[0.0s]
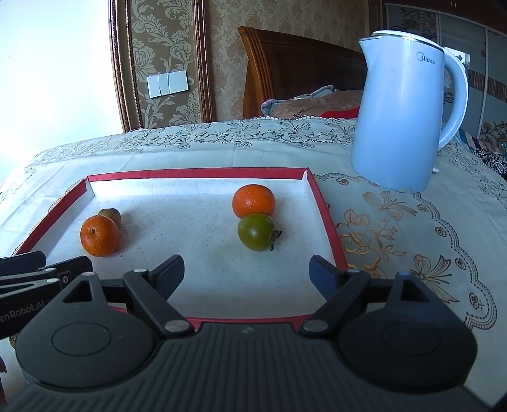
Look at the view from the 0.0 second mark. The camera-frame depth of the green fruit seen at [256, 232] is 20 cm.
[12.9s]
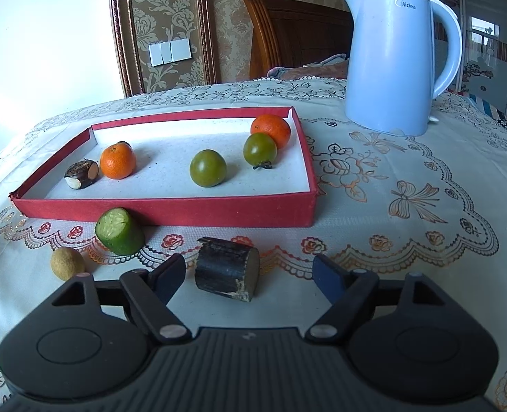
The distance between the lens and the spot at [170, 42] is 81 cm.
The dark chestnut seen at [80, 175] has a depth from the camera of 24 cm.
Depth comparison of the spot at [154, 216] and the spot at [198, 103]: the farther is the spot at [198, 103].
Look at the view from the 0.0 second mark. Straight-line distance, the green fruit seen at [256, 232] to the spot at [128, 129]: 80 cm.
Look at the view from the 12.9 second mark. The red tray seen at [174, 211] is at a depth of 19 cm.
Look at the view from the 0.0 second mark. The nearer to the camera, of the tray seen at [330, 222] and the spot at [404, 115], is the tray seen at [330, 222].
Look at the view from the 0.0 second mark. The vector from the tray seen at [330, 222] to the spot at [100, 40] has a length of 93 cm.
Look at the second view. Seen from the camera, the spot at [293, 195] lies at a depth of 17 cm.
